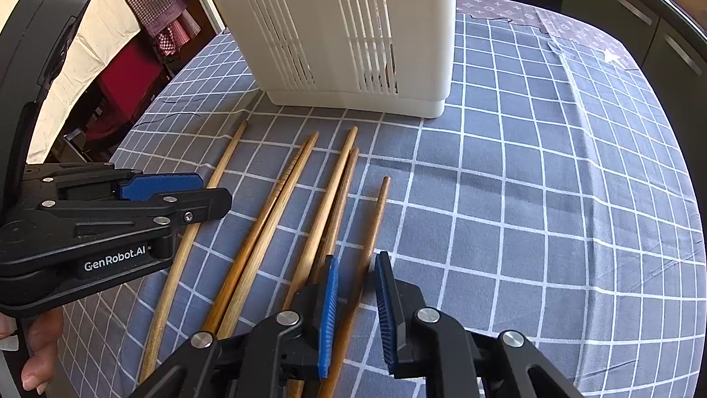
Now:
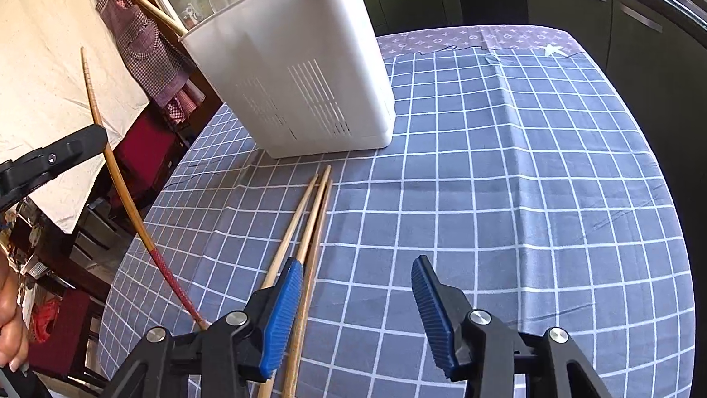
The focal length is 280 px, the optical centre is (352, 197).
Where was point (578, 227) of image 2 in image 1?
[638, 273]
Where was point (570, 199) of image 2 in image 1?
[635, 237]
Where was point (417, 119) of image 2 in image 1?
[474, 92]
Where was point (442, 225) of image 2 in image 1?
[507, 244]
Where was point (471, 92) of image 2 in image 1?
[535, 76]
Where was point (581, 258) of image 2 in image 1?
[636, 309]
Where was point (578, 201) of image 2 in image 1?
[641, 241]
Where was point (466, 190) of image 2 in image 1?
[536, 201]
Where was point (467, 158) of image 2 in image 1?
[538, 158]
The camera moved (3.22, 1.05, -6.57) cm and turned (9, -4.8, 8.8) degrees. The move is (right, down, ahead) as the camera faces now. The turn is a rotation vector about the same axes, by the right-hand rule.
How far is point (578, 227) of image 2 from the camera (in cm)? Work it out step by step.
Same point in image 1: (638, 273)
Lens distortion: too large to triangulate
Estimated depth ≈ 13.6 cm
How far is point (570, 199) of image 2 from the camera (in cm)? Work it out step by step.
Same point in image 1: (635, 237)
Lens distortion: too large to triangulate
Estimated depth ≈ 14.9 cm
